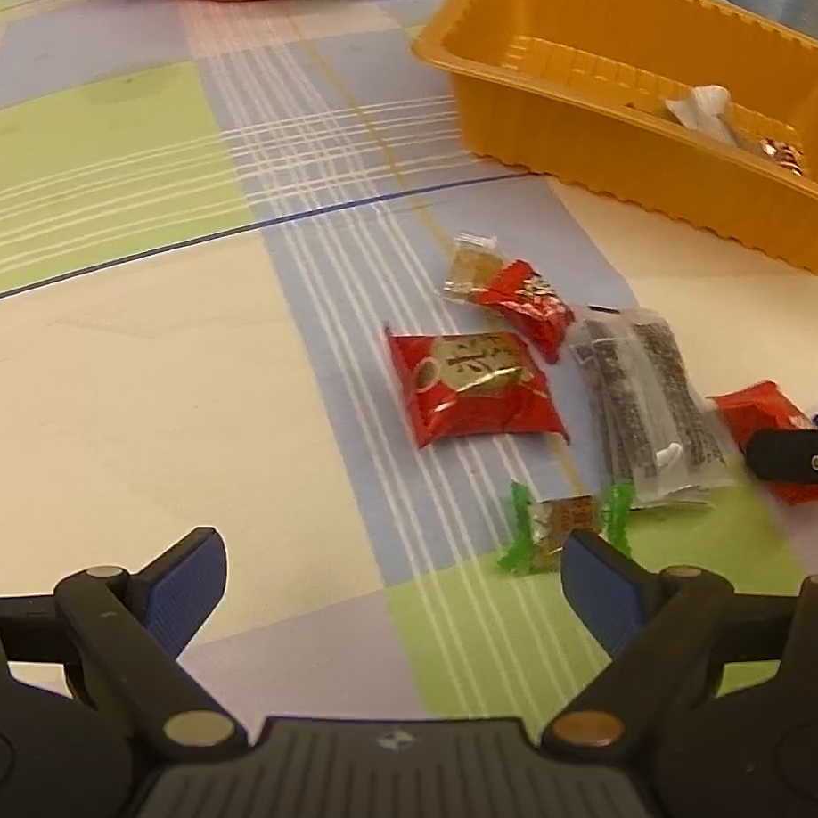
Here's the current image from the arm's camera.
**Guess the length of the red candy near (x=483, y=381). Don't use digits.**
fifty millimetres

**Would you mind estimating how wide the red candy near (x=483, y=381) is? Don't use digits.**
thirty-five millimetres

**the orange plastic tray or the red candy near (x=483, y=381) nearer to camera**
the red candy

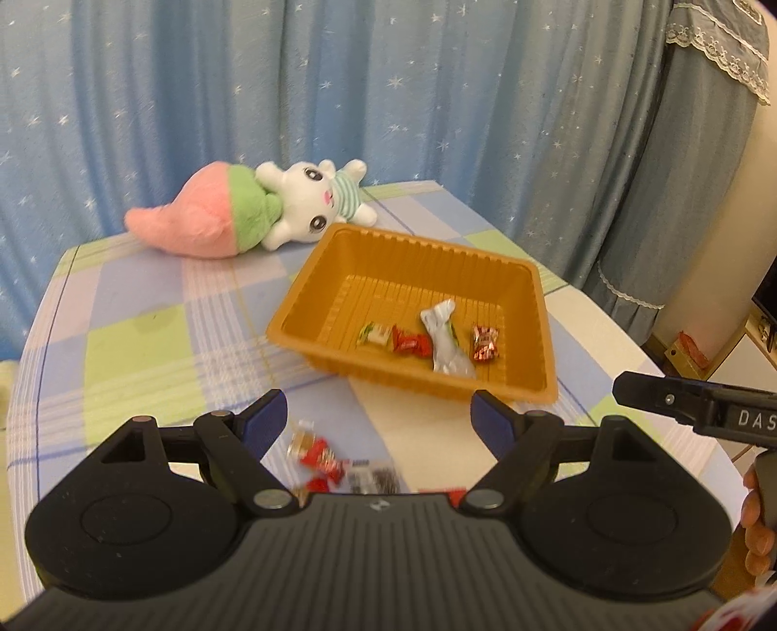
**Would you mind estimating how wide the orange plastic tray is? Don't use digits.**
two hundred seventy-five millimetres

